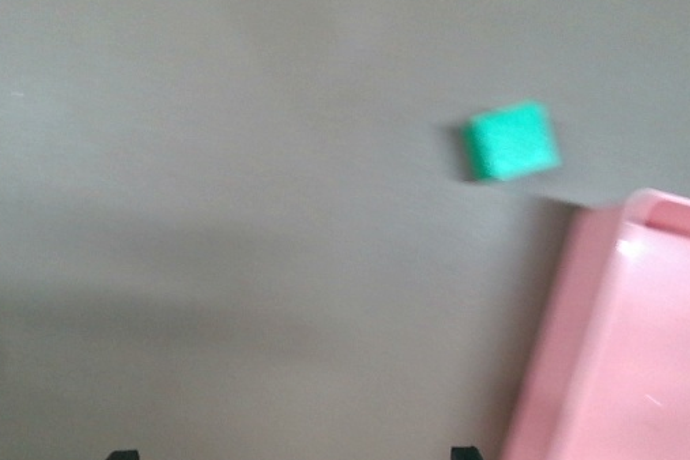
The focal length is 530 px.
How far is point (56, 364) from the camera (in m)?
0.47
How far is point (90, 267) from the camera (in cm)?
46.1
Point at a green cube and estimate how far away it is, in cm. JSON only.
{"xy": [512, 140], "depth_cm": 39.4}
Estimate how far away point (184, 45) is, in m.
0.44
